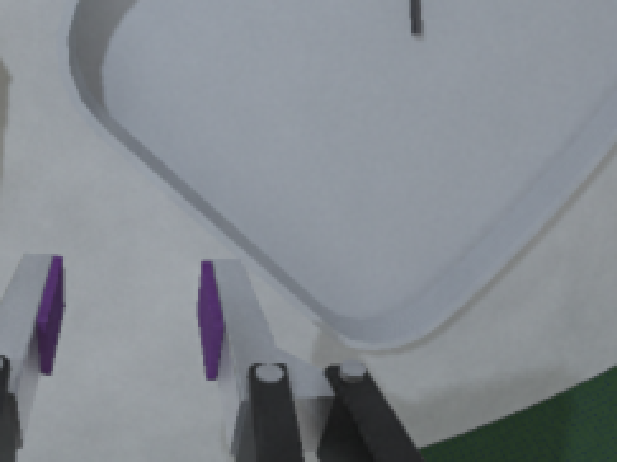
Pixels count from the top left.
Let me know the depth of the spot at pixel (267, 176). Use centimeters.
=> Roughly 22.4 centimeters.
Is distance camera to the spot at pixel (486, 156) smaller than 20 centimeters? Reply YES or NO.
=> NO.
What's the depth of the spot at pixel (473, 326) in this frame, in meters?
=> Roughly 0.292 meters.
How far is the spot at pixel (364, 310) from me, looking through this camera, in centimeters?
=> Roughly 26.5 centimeters.
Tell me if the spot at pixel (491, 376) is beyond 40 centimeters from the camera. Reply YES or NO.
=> NO.
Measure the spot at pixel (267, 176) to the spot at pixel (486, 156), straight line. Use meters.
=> Roughly 0.098 meters.
